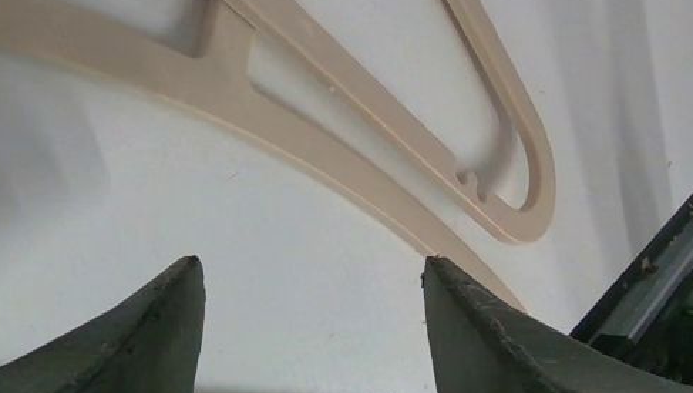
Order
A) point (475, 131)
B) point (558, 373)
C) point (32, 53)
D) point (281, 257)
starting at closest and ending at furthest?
point (558, 373), point (32, 53), point (281, 257), point (475, 131)

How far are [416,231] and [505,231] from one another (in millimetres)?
48

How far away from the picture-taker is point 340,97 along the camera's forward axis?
0.221 metres

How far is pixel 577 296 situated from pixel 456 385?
0.284 meters

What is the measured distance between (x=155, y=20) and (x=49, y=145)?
0.049 metres

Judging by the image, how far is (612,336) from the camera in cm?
39.5

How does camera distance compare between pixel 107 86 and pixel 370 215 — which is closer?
pixel 107 86

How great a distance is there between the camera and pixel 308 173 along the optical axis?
0.216 meters

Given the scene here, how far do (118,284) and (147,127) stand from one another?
1.77 inches

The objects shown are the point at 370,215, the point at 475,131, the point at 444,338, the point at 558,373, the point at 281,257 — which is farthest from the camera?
the point at 475,131

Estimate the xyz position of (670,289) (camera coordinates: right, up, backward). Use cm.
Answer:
(24.0, -6.9, -46.2)

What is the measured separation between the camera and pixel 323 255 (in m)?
0.222

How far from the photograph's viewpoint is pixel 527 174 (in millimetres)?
327

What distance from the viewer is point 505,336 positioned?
9.5 cm

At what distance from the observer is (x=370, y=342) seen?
24.0 centimetres

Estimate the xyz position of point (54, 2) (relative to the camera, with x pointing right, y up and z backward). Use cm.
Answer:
(-7.5, 5.0, -15.3)

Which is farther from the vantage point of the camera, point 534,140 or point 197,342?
point 534,140

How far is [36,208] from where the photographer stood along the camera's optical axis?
15.1 centimetres

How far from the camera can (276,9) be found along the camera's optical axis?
198 mm

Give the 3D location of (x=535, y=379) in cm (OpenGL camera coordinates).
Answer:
(2.3, -2.3, -7.6)

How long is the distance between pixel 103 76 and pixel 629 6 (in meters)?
0.393

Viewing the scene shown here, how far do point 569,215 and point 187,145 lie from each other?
0.256 m

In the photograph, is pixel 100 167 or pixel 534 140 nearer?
pixel 100 167
